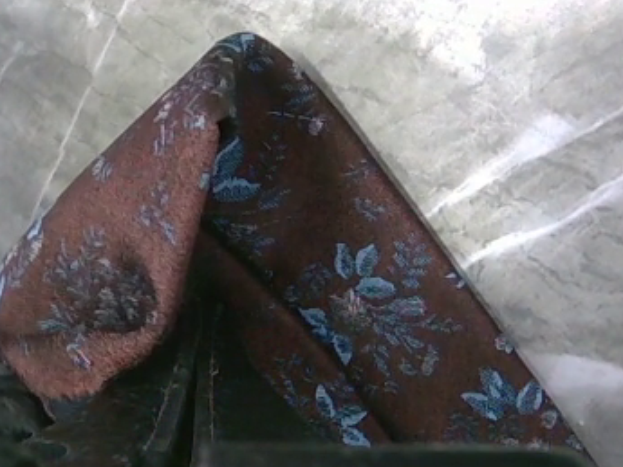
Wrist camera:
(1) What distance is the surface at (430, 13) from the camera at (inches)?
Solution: 4.9
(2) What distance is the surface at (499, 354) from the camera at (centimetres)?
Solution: 13.1
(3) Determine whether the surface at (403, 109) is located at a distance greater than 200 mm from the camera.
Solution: no
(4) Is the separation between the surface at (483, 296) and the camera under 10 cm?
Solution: no
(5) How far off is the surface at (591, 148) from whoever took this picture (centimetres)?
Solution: 12.1
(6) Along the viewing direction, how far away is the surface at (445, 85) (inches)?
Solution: 5.0
